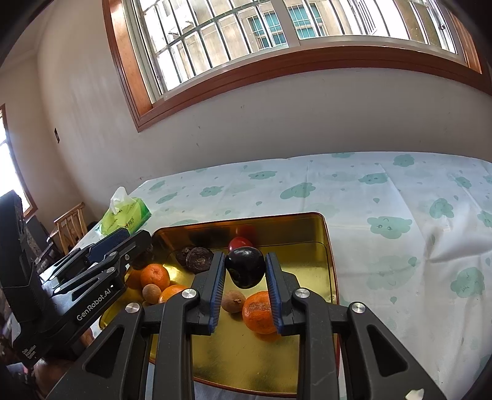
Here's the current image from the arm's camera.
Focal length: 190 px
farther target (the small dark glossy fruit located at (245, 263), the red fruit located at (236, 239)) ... the red fruit
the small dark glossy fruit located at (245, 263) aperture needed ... 0.9 inches
